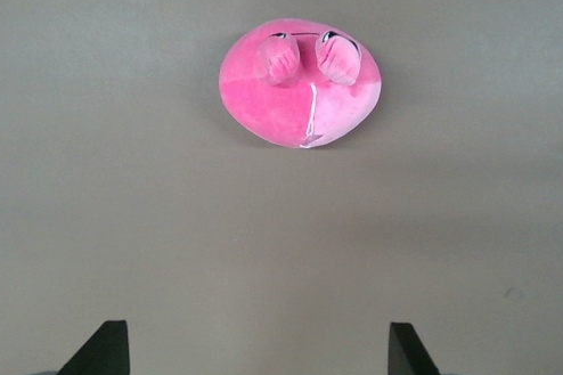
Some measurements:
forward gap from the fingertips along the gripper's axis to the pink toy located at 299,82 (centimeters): 32.1
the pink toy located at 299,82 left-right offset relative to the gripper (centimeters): right: 2.4
